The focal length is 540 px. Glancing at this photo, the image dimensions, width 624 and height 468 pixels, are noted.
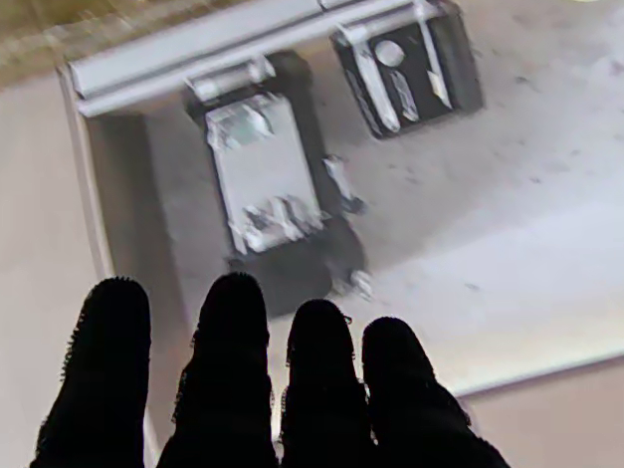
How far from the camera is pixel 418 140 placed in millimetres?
438

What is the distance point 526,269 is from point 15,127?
48.5 centimetres

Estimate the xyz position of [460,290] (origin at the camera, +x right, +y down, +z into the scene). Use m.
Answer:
(0.116, 0.043, 0.426)

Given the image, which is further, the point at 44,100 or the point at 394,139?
the point at 44,100

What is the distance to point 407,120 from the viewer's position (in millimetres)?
442

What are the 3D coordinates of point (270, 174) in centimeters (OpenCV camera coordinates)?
(-3.5, -5.2, 46.7)

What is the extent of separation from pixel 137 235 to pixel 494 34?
358mm

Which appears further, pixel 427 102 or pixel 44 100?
pixel 44 100

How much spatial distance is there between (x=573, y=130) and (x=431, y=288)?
167 mm

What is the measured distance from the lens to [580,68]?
414 millimetres

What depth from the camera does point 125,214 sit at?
0.51 m

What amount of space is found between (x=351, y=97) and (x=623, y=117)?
0.707 ft

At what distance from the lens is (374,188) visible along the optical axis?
0.44 metres

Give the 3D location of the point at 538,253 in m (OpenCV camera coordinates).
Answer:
(0.174, 0.014, 0.410)

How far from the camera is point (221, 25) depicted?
46.7 centimetres

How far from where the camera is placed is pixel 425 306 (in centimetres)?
43.3

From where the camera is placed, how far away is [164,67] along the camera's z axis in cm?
49.1

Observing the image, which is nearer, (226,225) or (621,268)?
(621,268)

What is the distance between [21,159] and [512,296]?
0.47 m

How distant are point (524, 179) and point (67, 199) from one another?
0.41 m

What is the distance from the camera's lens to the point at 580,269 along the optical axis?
402 millimetres
